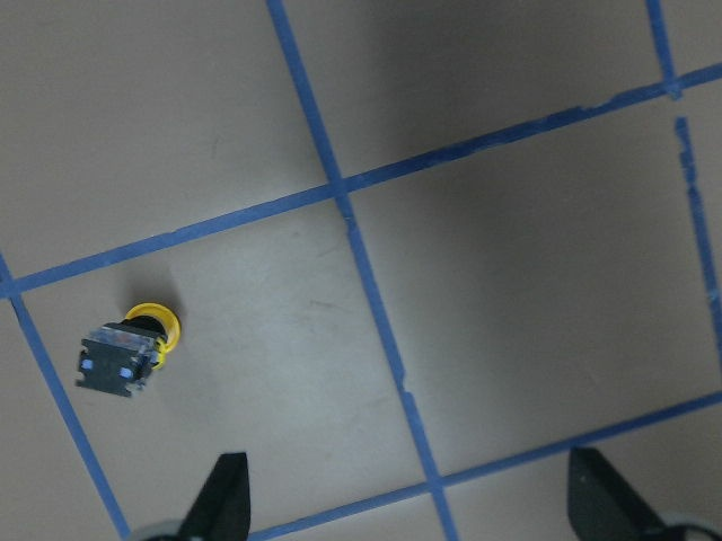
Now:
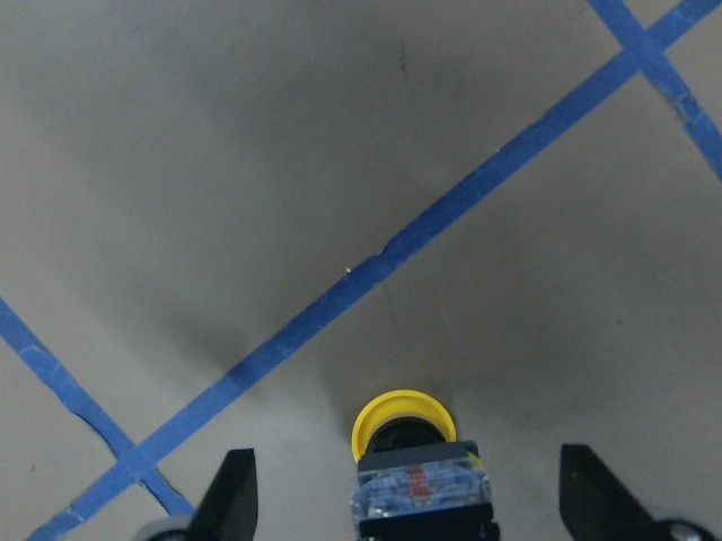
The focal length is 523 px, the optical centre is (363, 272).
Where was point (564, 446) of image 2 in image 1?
on the gripper
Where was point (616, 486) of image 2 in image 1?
on the gripper
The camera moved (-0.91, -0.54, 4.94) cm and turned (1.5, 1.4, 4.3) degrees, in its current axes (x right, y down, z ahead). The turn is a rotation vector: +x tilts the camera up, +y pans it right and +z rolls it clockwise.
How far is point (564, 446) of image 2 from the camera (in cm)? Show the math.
Match in image 1: it moves with the camera, so can't triangulate
Depth by eye ≈ 14.4 cm
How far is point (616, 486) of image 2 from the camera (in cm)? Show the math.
Match in image 1: it moves with the camera, so can't triangulate
Depth by eye ≈ 12.1 cm
